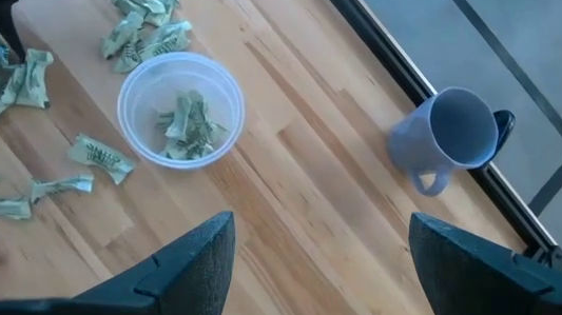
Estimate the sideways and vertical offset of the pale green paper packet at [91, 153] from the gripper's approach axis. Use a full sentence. In the tool frame, pointing the fingers straight at the pale green paper packet at [91, 153] calls for a shift of 21.8 centimeters left and 5.3 centimeters down.
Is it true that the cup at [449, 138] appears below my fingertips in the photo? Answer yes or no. No.
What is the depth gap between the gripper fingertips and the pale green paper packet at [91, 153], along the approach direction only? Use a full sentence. Along where the gripper points, the separation between its tips and the pale green paper packet at [91, 153] is 23.2 centimeters.
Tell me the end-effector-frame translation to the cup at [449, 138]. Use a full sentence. In the gripper's own frame, the offset from the fingertips to the cup at [449, 138] is 17.5 centimeters right, 5.8 centimeters down and 30.3 centimeters forward.
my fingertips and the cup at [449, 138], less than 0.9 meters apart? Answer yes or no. Yes.
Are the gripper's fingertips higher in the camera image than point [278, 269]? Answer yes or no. Yes.
